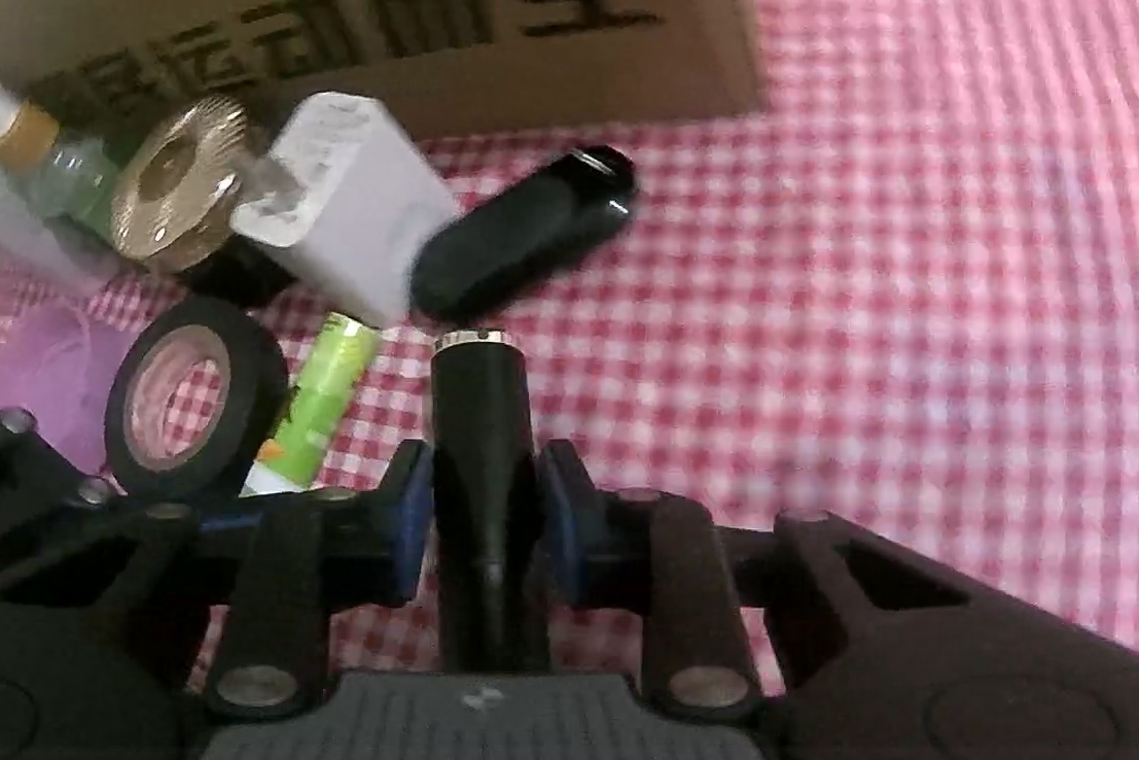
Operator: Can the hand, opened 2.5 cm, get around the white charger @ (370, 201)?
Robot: no
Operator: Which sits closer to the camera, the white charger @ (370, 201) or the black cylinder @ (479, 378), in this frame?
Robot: black cylinder
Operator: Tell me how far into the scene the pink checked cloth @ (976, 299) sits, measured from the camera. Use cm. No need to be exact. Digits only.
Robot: 15
